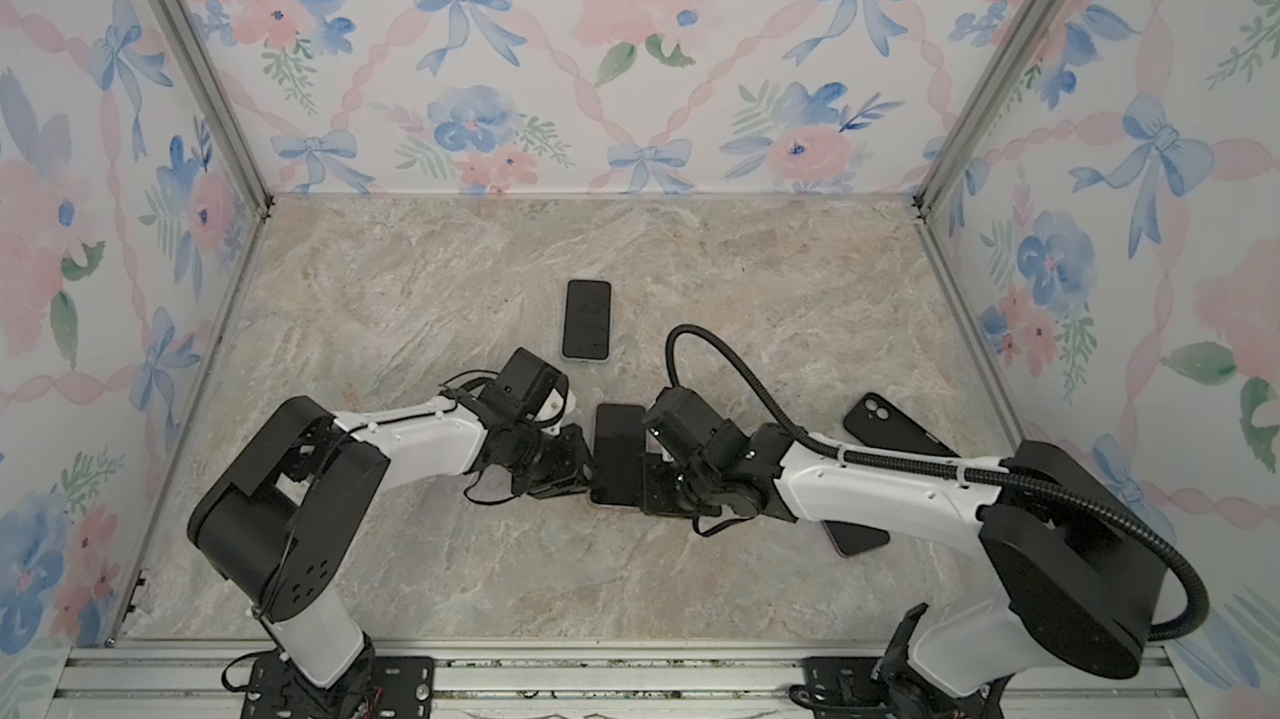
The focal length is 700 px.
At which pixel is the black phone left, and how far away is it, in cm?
(587, 307), 107.7 cm
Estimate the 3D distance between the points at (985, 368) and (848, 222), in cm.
31.3
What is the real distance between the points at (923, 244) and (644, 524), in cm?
71.2
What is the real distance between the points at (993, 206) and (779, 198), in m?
0.325
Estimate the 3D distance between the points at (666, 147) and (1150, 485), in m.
0.780
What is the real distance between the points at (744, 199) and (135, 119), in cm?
94.3
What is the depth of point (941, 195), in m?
1.228
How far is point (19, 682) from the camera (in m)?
0.705
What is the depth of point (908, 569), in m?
0.845
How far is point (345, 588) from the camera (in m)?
0.830
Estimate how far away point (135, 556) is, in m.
0.897
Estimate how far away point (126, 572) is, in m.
0.887
